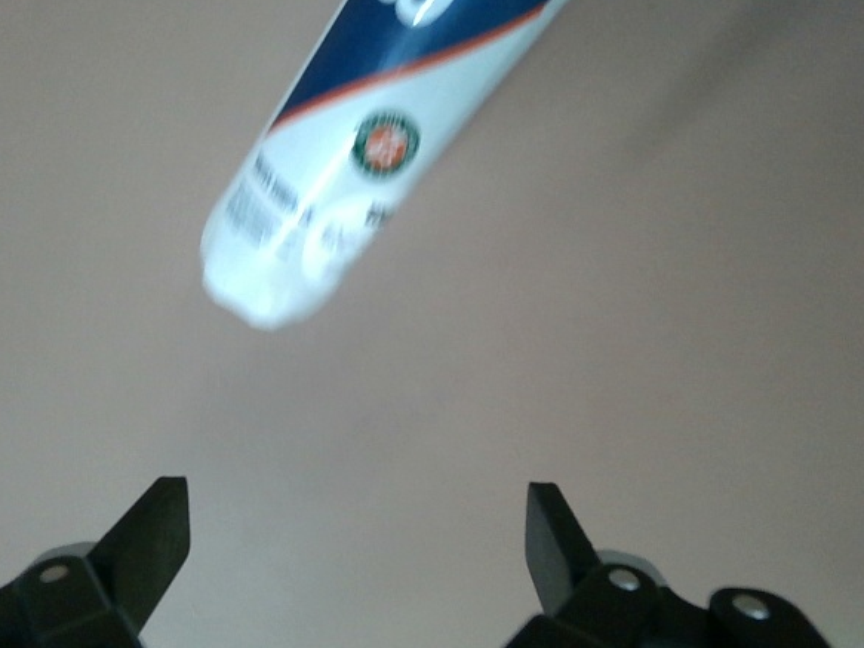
gripper line to the can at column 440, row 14, vertical (wrist cam) (centimetres; use signs: + is down): -16
the can sideways correction (centimetres; positive means right): 3
gripper advance to level with the can (centimetres): 6
